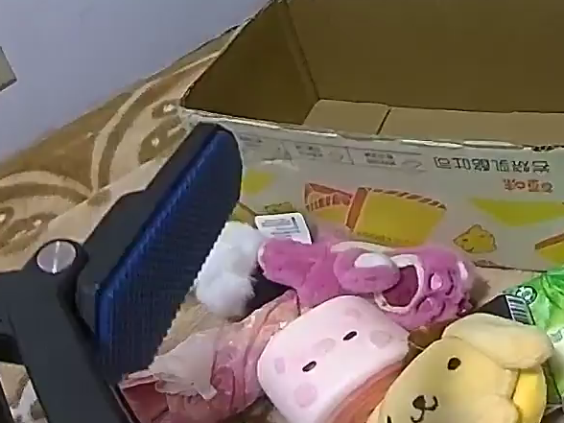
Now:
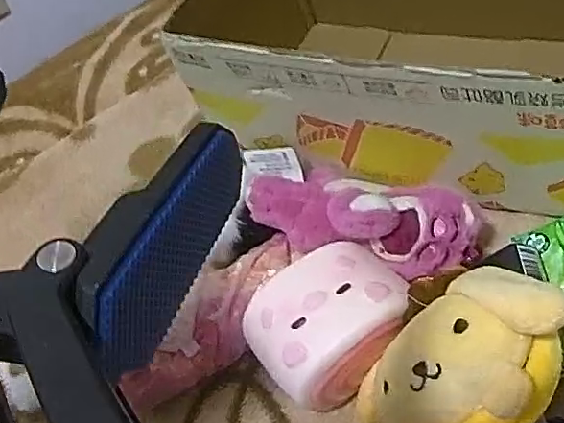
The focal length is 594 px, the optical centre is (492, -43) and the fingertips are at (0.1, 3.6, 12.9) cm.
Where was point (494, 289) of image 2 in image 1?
[483, 331]
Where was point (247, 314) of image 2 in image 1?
[261, 361]
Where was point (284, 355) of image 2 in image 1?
[296, 395]
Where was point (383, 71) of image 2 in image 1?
[382, 144]
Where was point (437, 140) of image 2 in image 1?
[433, 205]
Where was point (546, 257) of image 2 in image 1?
[533, 307]
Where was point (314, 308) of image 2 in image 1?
[322, 353]
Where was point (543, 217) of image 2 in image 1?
[531, 272]
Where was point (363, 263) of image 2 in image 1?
[367, 314]
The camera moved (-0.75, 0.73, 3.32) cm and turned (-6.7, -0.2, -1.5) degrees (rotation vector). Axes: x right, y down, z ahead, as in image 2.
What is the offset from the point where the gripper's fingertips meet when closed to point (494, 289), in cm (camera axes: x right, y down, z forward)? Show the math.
Same point in image 1: (483, 331)
Lens distortion: too large to triangulate
Estimated depth: about 18.9 cm
Right of the camera: about 0.1 cm
Down from the camera: about 11.9 cm
Offset = (right, down, depth) - fingertips = (0.1, 11.9, 18.9) - (0.1, 3.6, 12.9) = (0.0, 8.3, 6.0) cm
Between the fingers? no
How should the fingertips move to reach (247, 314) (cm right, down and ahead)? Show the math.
Same point in image 1: (261, 361)
Lens distortion: too large to triangulate
Estimated depth: about 21.4 cm
Right of the camera: about -10.9 cm
Down from the camera: about 16.0 cm
Offset = (right, down, depth) - fingertips = (-10.9, 16.0, 21.4) - (0.1, 3.6, 12.9) = (-11.0, 12.4, 8.5) cm
Between the fingers? no
